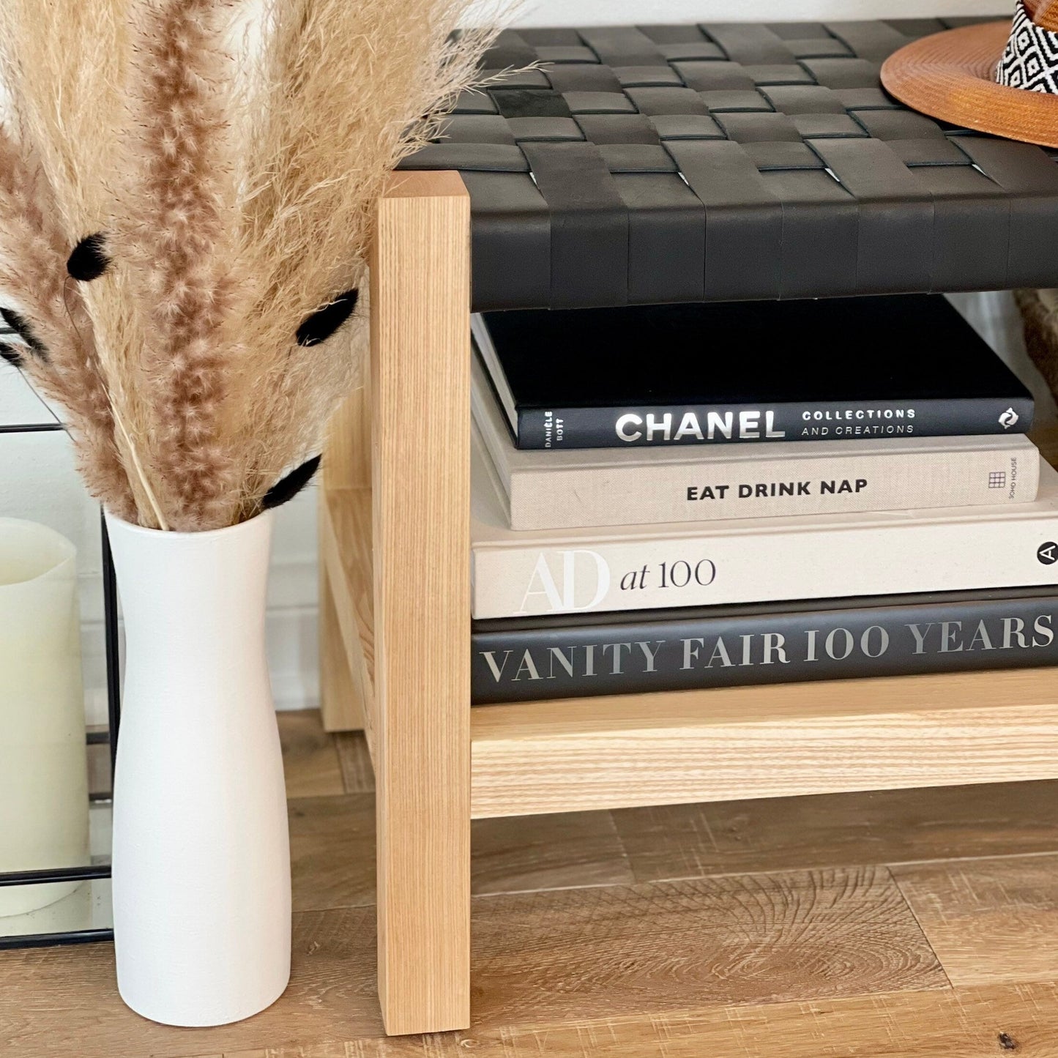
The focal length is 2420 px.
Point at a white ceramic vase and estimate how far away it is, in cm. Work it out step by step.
Pixel: (200, 780)
Opposite edges: (192, 534), (204, 1021)
Span in the image = sqrt((204 - 192)**2 + (1021 - 534)**2) = 487 px
Actual span ~ 25.0 cm
Distance = focal length * actual span / span in the image = 2420 * 25.0 / 487 = 124.2 cm
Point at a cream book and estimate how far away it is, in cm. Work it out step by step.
Pixel: (750, 475)
Opposite edges: (501, 475), (1034, 475)
Span in the image = 1034 - 501 = 533 px
Actual span ~ 28.2 cm
Distance = focal length * actual span / span in the image = 2420 * 28.2 / 533 = 128.0 cm
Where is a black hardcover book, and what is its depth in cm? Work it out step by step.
Pixel: (748, 375)
Opposite edges: (490, 375), (1027, 392)
Span in the image = sqrt((1027 - 490)**2 + (392 - 375)**2) = 537 px
Actual span ~ 29.2 cm
Distance = focal length * actual span / span in the image = 2420 * 29.2 / 537 = 131.6 cm
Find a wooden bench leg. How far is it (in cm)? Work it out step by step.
Pixel: (421, 598)
Opposite edges: (421, 173), (421, 1029)
Span in the image = 1029 - 173 = 856 px
Actual span ~ 42.1 cm
Distance = focal length * actual span / span in the image = 2420 * 42.1 / 856 = 119.0 cm
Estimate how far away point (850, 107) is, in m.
1.316
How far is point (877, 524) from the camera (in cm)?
127.5
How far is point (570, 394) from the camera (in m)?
1.278
